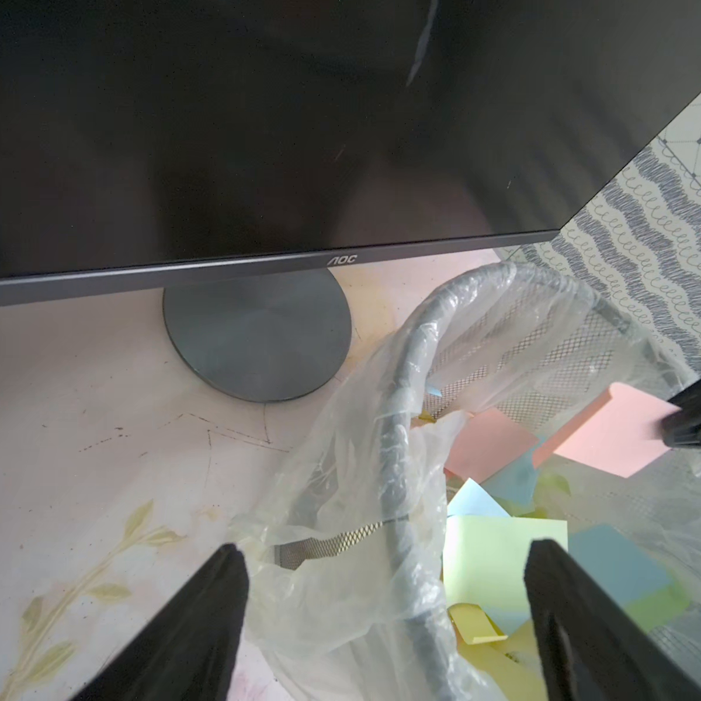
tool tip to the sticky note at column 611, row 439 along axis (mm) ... 94
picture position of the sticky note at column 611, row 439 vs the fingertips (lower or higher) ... higher
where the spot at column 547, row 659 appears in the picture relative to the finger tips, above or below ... below
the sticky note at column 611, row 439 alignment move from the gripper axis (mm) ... right 112, down 42
